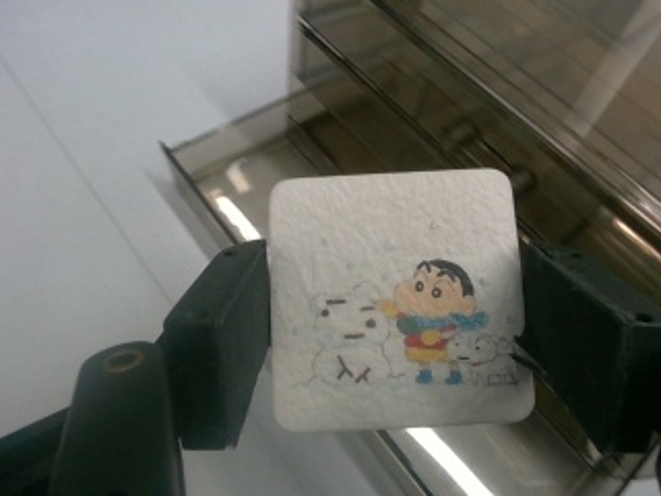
The nearer to the camera, of the card at 395,298 and the spot at pixel 112,242, is the card at 395,298.
Comparing the spot at pixel 263,466 and the spot at pixel 567,100, the more distant object is the spot at pixel 263,466.
As the crow flies, the spot at pixel 567,100 to the spot at pixel 405,135 is 60 mm.
The camera is separated from the spot at pixel 405,135 by 179 mm.
The spot at pixel 34,242 appears at a camera distance of 210 mm.
